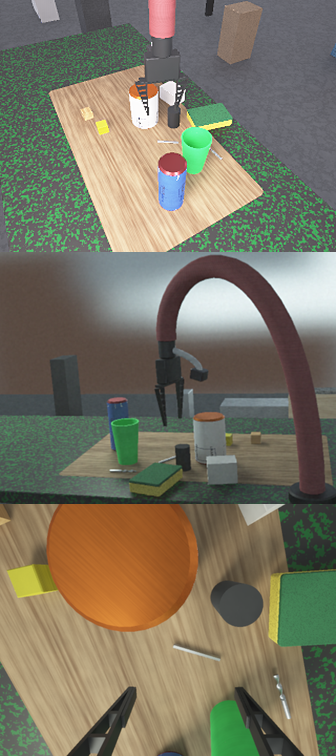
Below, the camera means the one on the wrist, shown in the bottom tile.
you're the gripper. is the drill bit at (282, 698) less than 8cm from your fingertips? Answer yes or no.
no
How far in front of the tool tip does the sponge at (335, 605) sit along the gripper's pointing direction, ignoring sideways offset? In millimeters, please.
68mm
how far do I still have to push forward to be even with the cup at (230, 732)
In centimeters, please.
4.4cm
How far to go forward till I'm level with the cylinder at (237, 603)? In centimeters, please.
4.0cm
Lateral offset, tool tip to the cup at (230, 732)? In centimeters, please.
right: 4.4cm
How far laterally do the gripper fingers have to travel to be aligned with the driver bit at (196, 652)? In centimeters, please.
right: 1.3cm
